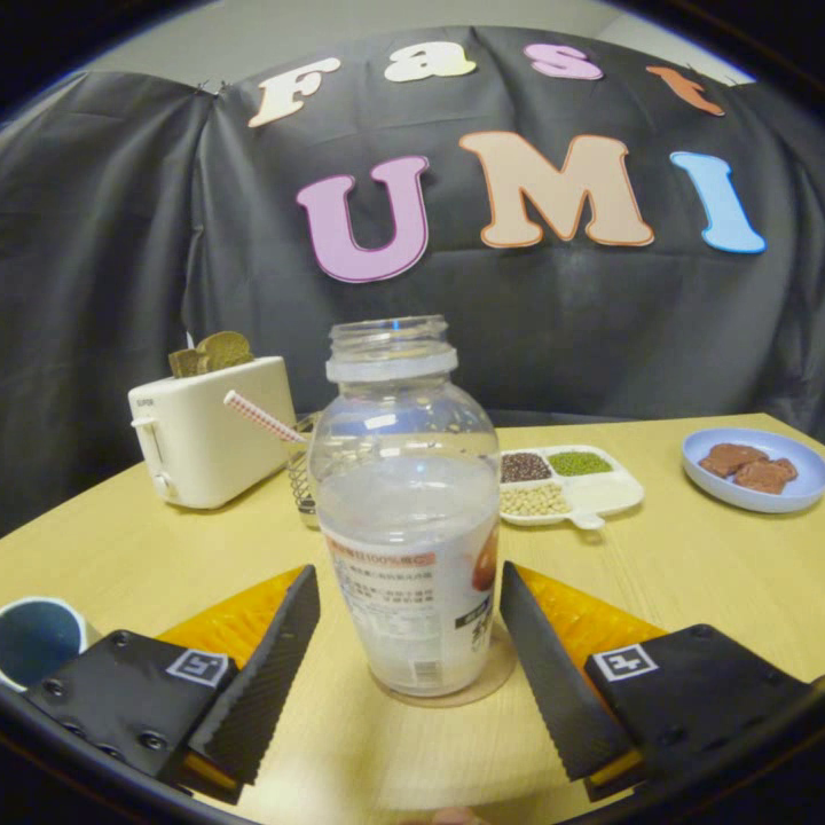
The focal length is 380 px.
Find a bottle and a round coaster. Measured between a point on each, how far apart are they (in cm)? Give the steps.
Bottle: at (405, 445), depth ≈ 9.9 cm
Round coaster: at (502, 651), depth ≈ 16.3 cm
Gap across the image ≈ 14.1 cm
Depth gap = 16.3 − 9.9 = 6.4 cm
Total distance = √(gap across the image² + depth gap²) = √(14.1² + 6.4²) = 15.5 cm
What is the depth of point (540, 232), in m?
0.570
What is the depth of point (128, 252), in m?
0.644
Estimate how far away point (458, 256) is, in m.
0.636
